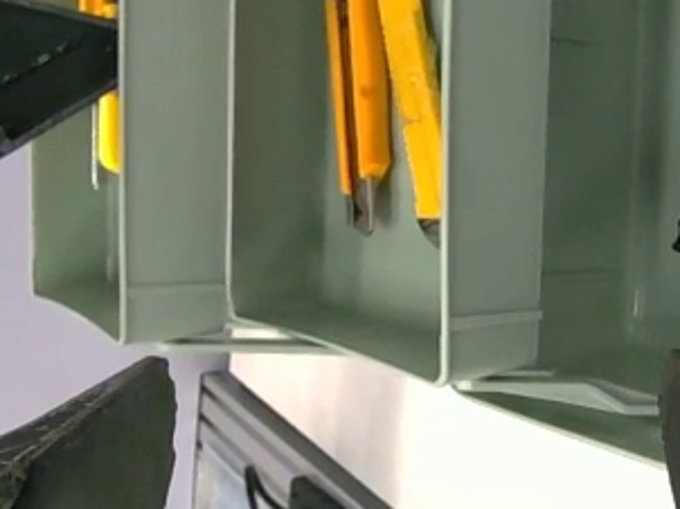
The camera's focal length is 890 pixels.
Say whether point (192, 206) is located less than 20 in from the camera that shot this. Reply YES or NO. YES
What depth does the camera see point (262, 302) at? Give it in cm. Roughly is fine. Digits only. 42
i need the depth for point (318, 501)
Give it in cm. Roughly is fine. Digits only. 68
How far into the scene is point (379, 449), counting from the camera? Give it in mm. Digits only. 629
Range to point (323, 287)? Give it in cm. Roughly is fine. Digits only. 43
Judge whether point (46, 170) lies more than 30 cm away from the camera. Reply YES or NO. YES
